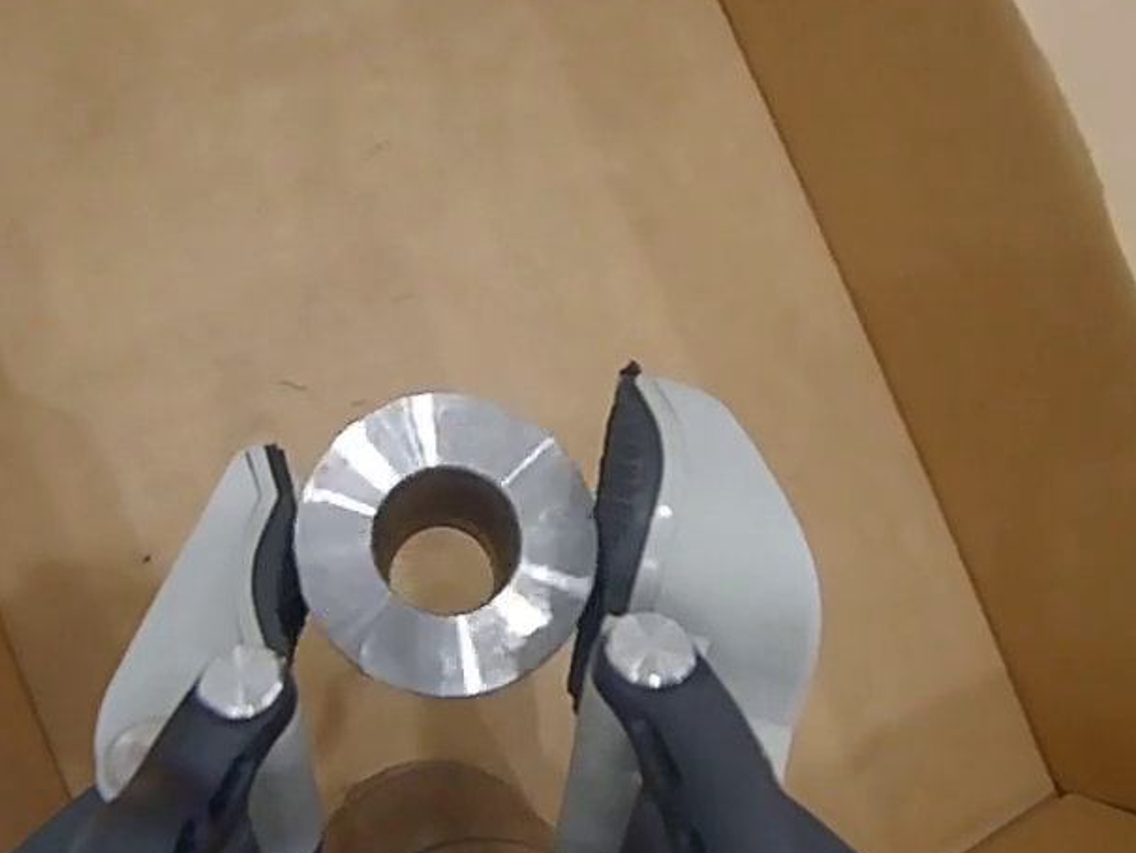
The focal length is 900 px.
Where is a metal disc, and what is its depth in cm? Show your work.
Pixel: (429, 457)
Endpoints: (387, 683), (500, 408)
Apparent size = sqrt((500 - 387)^2 + (683 - 408)^2) = 297 px
Real size ≈ 3.7 cm
Distance = focal length * real size / apparent size = 900 * 3.7 / 297 = 11.2 cm
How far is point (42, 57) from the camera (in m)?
0.191
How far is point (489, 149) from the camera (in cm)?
20.2
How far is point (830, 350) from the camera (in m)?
0.208
